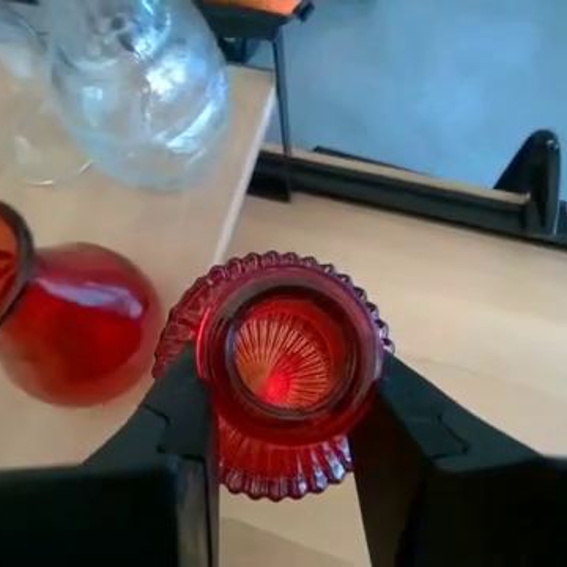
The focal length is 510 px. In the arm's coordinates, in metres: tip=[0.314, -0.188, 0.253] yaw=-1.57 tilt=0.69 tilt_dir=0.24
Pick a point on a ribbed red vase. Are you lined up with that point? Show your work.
Ribbed red vase: pixel (274, 363)
Spot straight below the gripper: (275, 366)
Error right in the picture ~ 0.002 m
Error up in the picture ~ -0.001 m
Picture right, in the arm's axes = (cos(yaw), sin(yaw)) = (cos(-1.57), sin(-1.57)) = (0.001, -1.000)
Picture up, in the arm's axes = (-sin(yaw), cos(yaw)) = (1.000, 0.001)
Move = error right * picture right + error up * picture up = 0.002 * (0.001, -1.000) + (-0.001) * (1.000, 0.001) = (-0.001, -0.002) m
New position = tip + move = (0.314, -0.188) + (-0.001, -0.002) = (0.313, -0.190) m
Length of the move = sqrt((-0.001)**2 + (-0.002)**2) = 0.002 m
Lined up (within 0.02 m)? 0.002 < 0.02, so yes
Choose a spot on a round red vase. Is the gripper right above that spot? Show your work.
Round red vase: pixel (65, 322)
Spot straight below the gripper: (275, 366)
Error right in the picture ~ -0.070 m
Error up in the picture ~ 0.021 m
Picture right, in the arm's axes = (cos(yaw), sin(yaw)) = (cos(-1.57), sin(-1.57)) = (0.001, -1.000)
Picture up, in the arm's axes = (-sin(yaw), cos(yaw)) = (1.000, 0.001)
Move = error right * picture right + error up * picture up = -0.070 * (0.001, -1.000) + 0.021 * (1.000, 0.001) = (0.021, 0.070) m
New position = tip + move = (0.314, -0.188) + (0.021, 0.070) = (0.335, -0.118) m
Length of the move = sqrt(0.021**2 + 0.070**2) = 0.073 m
Lined up (within 0.02 m)? 0.073 >= 0.02, so no
